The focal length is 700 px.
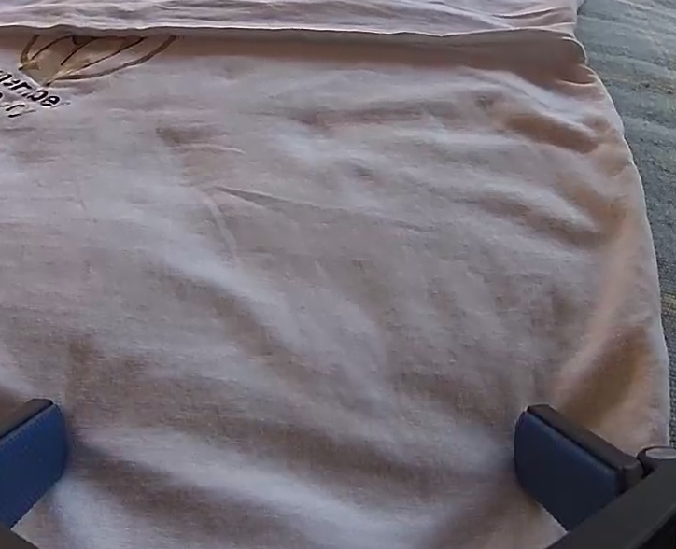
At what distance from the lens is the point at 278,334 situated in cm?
16.6

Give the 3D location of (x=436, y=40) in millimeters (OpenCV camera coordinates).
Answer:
(43, -100, 286)

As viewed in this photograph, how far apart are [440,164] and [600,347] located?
0.284 feet

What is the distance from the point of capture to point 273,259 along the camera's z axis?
18.7 cm

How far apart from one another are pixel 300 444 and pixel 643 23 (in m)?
0.34

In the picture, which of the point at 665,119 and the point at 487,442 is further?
the point at 665,119

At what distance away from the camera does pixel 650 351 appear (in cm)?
15.6

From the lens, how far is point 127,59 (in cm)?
29.4

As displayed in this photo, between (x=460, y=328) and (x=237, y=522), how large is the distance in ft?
0.24

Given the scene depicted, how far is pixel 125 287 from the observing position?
17.7 cm

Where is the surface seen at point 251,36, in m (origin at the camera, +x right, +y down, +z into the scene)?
(-0.038, -0.107, 0.299)

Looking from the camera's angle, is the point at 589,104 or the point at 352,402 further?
the point at 589,104

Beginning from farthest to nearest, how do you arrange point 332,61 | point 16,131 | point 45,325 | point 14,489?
point 332,61, point 16,131, point 45,325, point 14,489

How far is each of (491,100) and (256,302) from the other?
0.434 feet

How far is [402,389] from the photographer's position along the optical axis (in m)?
0.15

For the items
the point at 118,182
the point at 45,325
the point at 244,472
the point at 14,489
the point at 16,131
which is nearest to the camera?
the point at 14,489

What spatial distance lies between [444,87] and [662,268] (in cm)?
11.5

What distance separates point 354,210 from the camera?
0.669ft

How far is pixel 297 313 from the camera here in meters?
0.17

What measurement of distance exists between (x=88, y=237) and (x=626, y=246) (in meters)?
0.15

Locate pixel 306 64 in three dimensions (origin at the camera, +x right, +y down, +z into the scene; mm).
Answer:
(-13, -87, 282)

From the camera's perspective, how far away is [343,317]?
0.17 meters

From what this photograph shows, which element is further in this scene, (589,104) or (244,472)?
(589,104)
